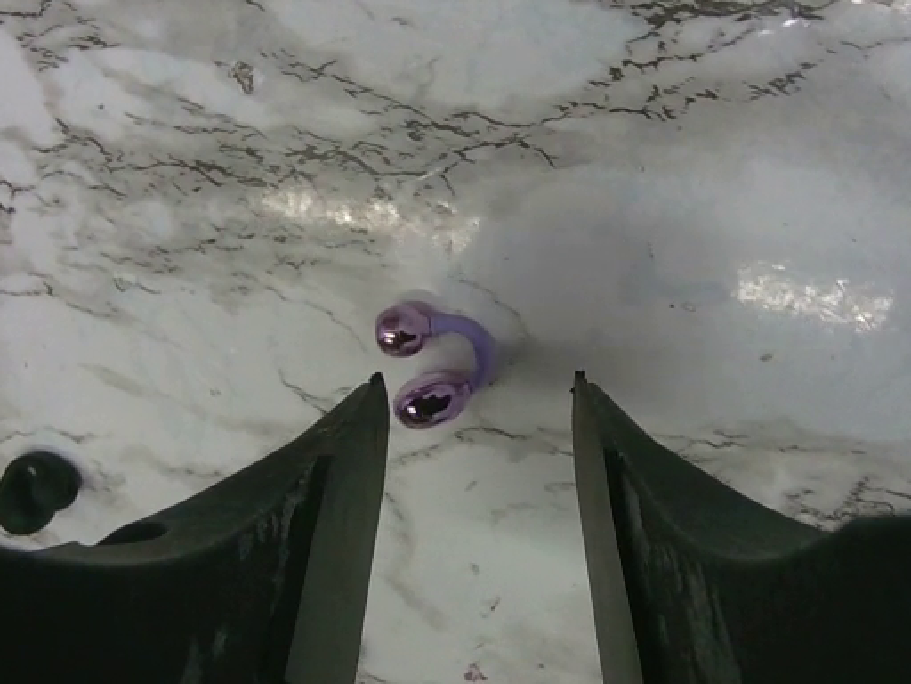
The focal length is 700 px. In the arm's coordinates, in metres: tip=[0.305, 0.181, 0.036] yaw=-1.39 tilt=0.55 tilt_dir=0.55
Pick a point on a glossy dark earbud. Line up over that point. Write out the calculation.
Glossy dark earbud: pixel (436, 396)
Where the gripper would land: (502, 353)
Offset right in the image ~ -0.014 m
Offset up in the image ~ -0.008 m
Image right, in the arm's axes = (cos(yaw), sin(yaw)) = (cos(-1.39), sin(-1.39)) = (0.180, -0.984)
Image up, in the arm's axes = (-sin(yaw), cos(yaw)) = (0.984, 0.180)
Move = offset right * image right + offset up * image up = -0.014 * (0.180, -0.984) + (-0.008) * (0.984, 0.180) = (-0.010, 0.012) m
Goal = tip + move = (0.305, 0.181) + (-0.010, 0.012) = (0.295, 0.193) m
Distance to move = sqrt((-0.010)**2 + 0.012**2) = 0.016 m
Already lined up (within 0.02 m)? 0.016 < 0.02, so yes
